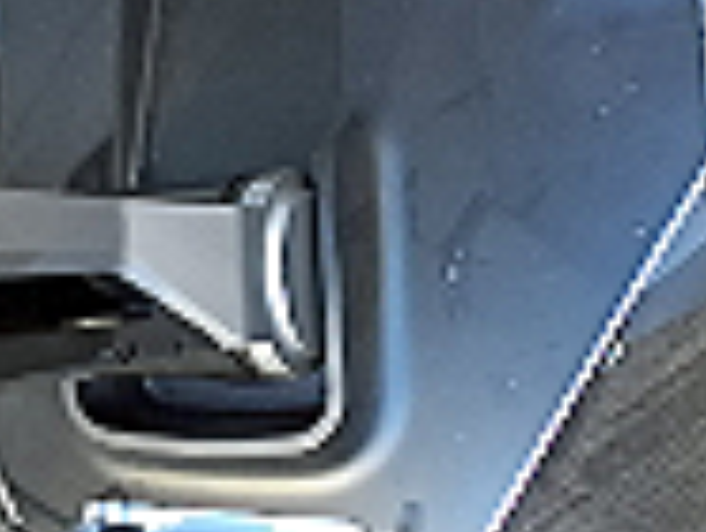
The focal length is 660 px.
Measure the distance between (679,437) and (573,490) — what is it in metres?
0.125

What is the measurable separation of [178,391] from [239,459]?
0.255ft

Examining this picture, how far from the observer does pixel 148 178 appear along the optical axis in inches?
20.35

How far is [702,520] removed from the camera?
2.157ft

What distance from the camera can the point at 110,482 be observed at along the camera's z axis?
0.496 meters

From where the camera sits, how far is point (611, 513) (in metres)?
0.690

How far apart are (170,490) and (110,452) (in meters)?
0.058

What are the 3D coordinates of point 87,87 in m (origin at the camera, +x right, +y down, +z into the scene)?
(-0.212, -0.143, 0.543)

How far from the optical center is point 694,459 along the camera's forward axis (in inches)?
25.94

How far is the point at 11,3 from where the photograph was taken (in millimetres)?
584

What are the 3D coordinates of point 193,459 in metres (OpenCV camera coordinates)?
(-0.111, 0.135, 0.466)

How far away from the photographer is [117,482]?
19.38 inches

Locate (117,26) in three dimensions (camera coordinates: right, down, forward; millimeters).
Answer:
(-186, -189, 535)

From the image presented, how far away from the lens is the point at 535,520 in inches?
28.29

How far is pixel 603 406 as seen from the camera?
27.17 inches
